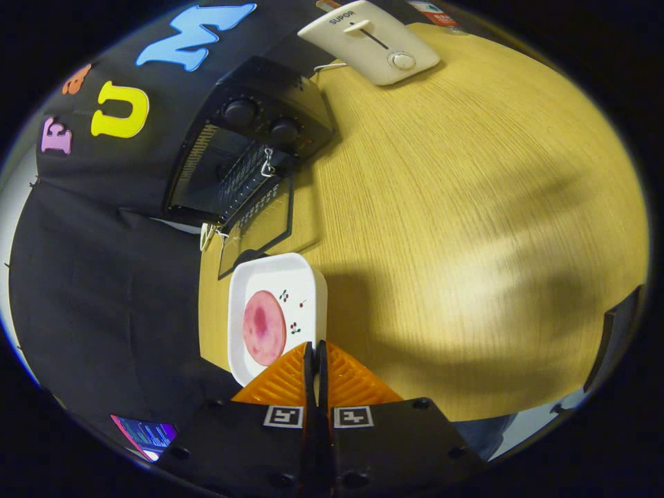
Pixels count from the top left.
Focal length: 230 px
What's the z-distance of the surface at x=439, y=313 from the camera? I need it in mm. Digits only. Answer: 157
Estimate the distance between the camera and the surface at x=323, y=97. I need it in mm. Digits only. Answer: 322
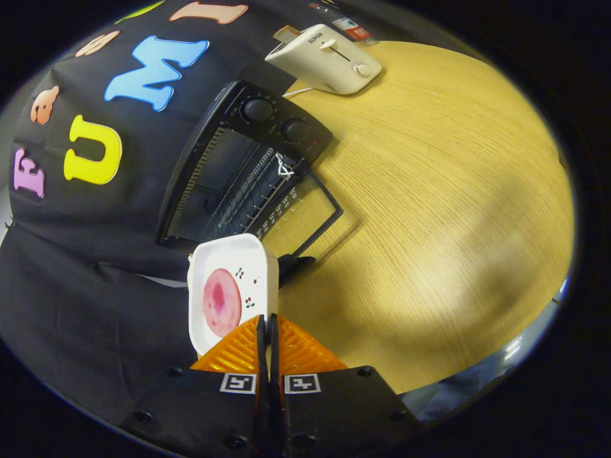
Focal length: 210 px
What's the z-distance of the surface at x=314, y=128 from the camera? I need it in mm. Digits only. Answer: 261
Estimate the distance between the camera and the surface at x=324, y=165. I need it in mm. Digits only. Answer: 306
